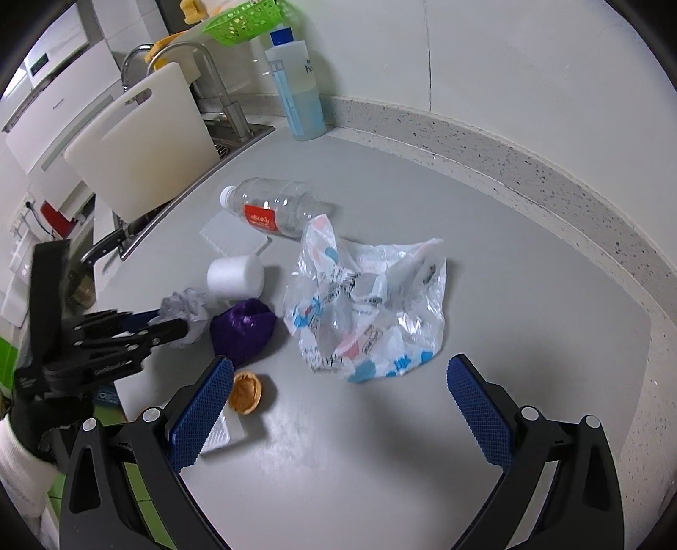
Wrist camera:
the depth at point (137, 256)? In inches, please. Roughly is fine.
Close to 14 inches.
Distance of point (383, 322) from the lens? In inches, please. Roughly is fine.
About 8 inches from the camera.
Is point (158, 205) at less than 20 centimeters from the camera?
No
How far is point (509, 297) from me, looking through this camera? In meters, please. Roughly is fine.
0.21 meters from the camera.
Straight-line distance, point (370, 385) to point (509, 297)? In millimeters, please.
Around 152 millimeters, point to point.
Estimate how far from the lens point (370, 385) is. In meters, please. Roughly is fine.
Roughly 0.20 meters.
